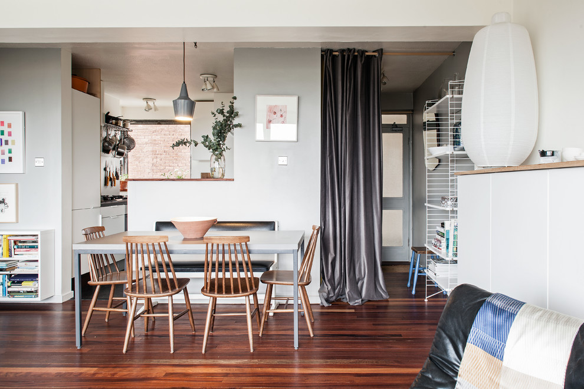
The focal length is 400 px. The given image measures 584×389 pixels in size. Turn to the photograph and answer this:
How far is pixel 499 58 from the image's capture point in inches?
91.1

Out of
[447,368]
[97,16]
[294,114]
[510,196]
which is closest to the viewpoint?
[447,368]

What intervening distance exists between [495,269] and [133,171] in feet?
23.2

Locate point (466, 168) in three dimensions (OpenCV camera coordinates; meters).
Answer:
(1.74, -0.25, 3.93)

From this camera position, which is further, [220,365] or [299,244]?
[299,244]

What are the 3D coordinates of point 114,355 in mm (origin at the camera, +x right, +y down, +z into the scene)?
(-1198, 1090, 2674)

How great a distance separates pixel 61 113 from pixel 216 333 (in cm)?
280

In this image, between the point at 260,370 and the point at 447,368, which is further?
the point at 260,370

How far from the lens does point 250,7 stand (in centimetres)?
297

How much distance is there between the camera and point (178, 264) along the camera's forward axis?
142 inches

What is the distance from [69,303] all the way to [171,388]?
2.32 m

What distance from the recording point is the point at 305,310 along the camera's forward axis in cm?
303

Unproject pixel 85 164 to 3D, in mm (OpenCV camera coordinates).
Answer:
(-2415, -348, 4621)

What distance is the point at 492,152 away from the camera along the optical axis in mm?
2338

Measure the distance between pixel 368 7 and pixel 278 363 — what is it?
259cm

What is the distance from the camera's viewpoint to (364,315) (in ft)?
11.5

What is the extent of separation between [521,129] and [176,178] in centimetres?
308

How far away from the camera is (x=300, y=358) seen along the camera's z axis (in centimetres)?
261

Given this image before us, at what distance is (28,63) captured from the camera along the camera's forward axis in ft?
13.3

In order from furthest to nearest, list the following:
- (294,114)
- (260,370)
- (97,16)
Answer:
1. (294,114)
2. (97,16)
3. (260,370)

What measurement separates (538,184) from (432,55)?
3019mm

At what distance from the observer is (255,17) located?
117 inches
